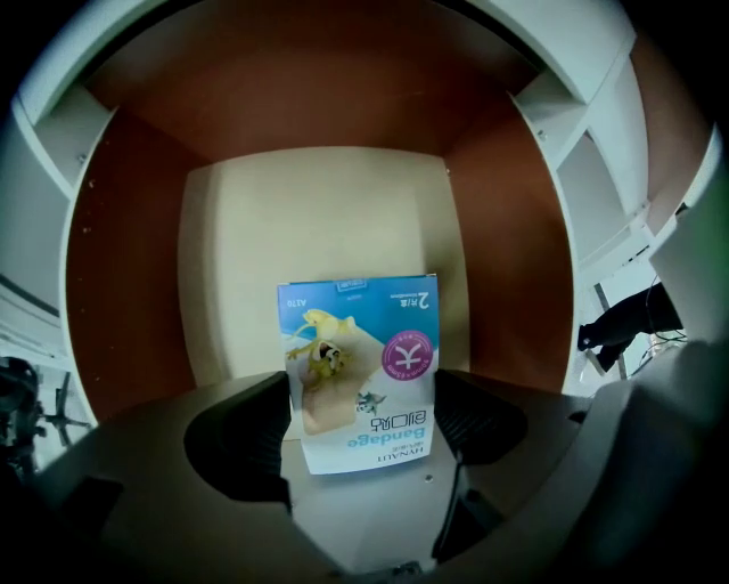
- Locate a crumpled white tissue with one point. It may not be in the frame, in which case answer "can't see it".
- can't see it
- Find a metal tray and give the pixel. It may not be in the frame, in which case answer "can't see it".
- can't see it
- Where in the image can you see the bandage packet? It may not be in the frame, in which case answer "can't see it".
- [359, 366]
